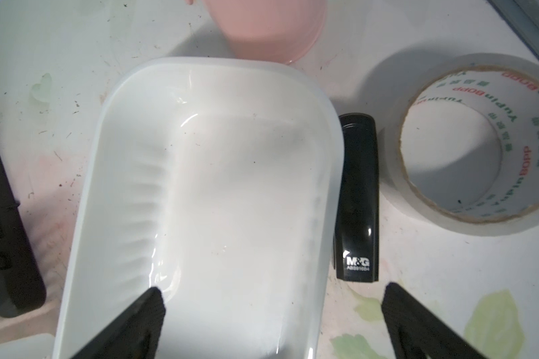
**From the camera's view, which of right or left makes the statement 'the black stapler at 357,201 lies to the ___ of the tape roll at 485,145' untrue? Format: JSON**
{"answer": "right"}

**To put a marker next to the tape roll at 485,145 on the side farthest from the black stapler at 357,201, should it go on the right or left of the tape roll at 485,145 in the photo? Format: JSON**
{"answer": "right"}

